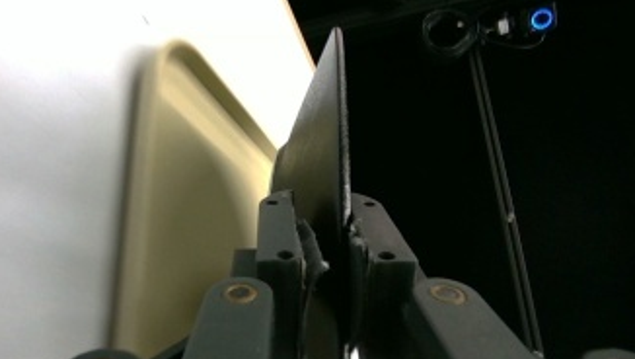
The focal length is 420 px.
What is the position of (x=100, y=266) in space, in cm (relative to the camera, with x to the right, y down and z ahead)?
(-7.8, 3.1, 14.5)

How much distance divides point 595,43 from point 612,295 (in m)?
0.68

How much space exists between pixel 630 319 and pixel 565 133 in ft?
1.67

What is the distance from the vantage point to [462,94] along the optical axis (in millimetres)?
1282

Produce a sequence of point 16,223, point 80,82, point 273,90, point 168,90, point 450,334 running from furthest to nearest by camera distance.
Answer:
point 273,90 > point 168,90 > point 80,82 > point 16,223 > point 450,334

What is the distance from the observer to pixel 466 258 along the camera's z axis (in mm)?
1233

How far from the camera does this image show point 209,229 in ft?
0.74

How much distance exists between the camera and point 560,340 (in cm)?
117.8

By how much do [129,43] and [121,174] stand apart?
0.198 ft

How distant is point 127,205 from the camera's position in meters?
0.16

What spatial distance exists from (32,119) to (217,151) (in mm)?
126

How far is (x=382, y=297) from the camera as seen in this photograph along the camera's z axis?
8.0 centimetres

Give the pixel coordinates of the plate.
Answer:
[322, 141]

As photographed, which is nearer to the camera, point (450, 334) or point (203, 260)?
point (450, 334)

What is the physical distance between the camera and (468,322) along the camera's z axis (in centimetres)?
6.5

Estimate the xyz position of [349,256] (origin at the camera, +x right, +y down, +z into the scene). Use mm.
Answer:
(7, 16, 90)

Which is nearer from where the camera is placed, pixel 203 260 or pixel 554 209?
pixel 203 260

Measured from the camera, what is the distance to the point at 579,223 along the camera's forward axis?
119.8 cm
